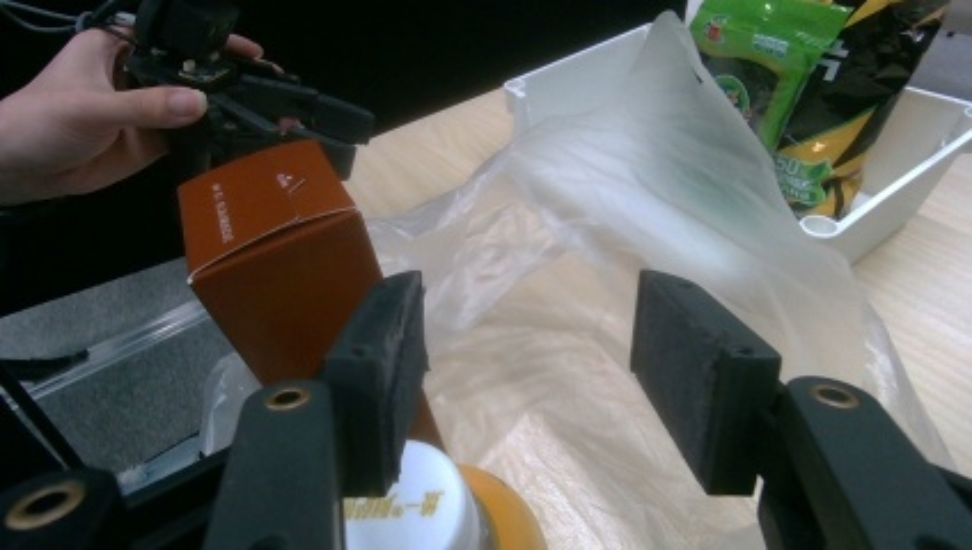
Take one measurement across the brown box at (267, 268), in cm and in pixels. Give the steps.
Actual span ≈ 4.8 cm
Opposite edges: (204, 305), (361, 215)
Span in pixels = sqrt((361 - 204)^2 + (305 - 215)^2) = 181 px
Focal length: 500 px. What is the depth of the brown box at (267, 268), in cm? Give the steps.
Depth = focal length * actual span / span in pixels = 500 * 4.8 / 181 = 13.3 cm
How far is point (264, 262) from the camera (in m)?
0.134
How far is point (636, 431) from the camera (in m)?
0.276
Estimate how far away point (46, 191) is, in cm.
31.0
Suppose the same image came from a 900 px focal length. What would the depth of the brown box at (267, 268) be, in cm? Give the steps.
Depth = focal length * actual span / span in pixels = 900 * 4.8 / 181 = 23.9 cm
